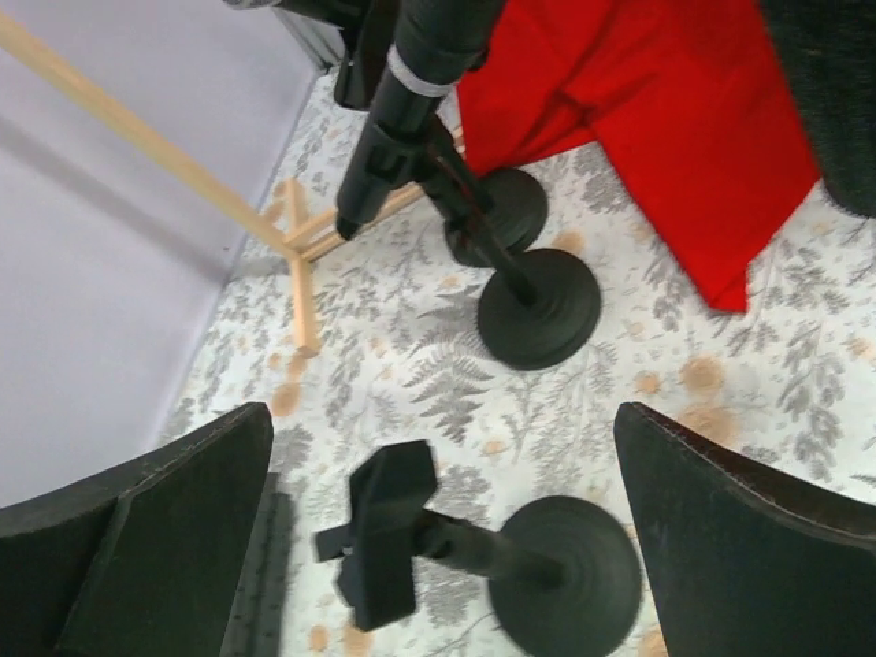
Would the gripper still be short of the microphone at (x=442, y=33) after advancing 6 inches in the direction it points?
(A) No
(B) Yes
B
Is the clip stand at (x=556, y=561) left or right of the gripper, and by how much?
(A) 2.7 inches to the right
(B) 2.7 inches to the left
A
What's the approach-axis offset to the clip stand at (x=556, y=561) from the fingertips?
(A) 0.4 inches
(B) 0.7 inches
(C) 2.2 inches
(D) 1.2 inches
C
